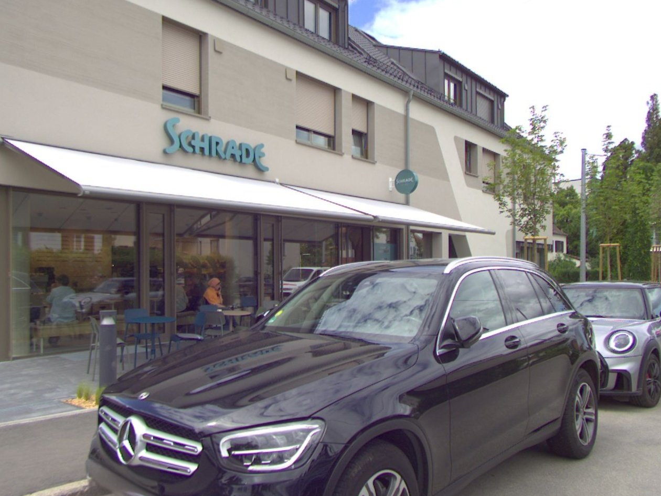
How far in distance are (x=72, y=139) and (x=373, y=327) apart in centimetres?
645

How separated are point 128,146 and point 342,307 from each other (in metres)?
6.24

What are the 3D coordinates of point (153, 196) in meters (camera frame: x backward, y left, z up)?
(-6.32, 2.20, 0.63)

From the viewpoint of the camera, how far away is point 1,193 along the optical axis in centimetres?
762

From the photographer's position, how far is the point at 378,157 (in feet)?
51.6

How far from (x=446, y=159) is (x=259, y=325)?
53.0 feet

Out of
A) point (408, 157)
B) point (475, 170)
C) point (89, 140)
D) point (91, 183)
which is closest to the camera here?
point (91, 183)

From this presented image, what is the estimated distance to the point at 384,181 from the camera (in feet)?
52.1

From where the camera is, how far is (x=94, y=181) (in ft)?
19.6

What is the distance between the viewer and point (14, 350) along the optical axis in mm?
8177

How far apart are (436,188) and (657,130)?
7704 centimetres

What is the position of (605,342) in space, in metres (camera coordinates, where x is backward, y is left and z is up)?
(-6.29, -3.10, -1.04)

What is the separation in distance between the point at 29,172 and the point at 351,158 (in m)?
8.79

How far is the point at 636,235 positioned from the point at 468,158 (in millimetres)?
22505

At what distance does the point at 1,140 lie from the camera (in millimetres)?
7239

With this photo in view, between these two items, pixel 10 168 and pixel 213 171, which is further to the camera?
pixel 213 171

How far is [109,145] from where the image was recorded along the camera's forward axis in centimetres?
890

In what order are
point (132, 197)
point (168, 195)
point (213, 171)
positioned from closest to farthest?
point (132, 197)
point (168, 195)
point (213, 171)

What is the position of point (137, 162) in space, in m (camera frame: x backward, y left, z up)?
(-8.43, 3.22, 1.38)

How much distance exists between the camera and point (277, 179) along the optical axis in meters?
12.2

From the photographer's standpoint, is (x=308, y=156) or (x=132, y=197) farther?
(x=308, y=156)

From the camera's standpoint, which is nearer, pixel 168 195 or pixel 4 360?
pixel 168 195

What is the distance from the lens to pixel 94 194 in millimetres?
5767
